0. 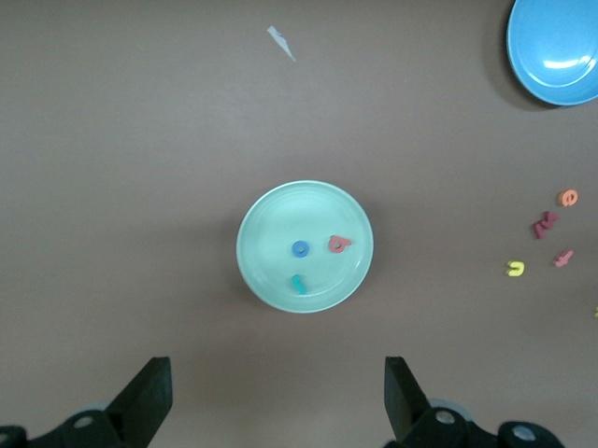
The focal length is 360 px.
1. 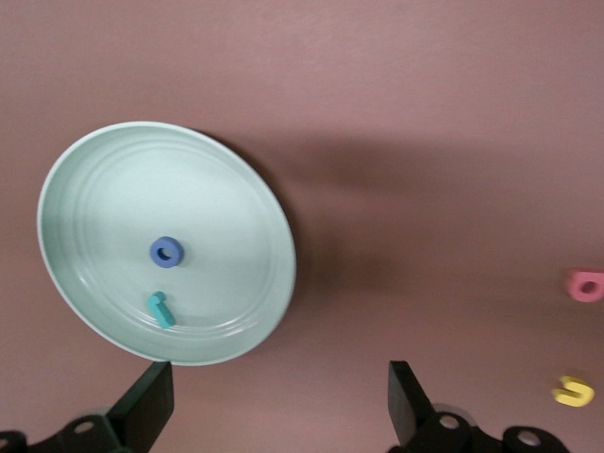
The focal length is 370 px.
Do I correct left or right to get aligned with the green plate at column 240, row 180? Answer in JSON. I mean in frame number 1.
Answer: {"result": "left"}
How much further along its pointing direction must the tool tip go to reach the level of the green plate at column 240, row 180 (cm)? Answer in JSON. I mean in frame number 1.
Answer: {"result_cm": 10.9}
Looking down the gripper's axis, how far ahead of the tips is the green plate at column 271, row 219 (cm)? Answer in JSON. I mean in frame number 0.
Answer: {"result_cm": 37.5}
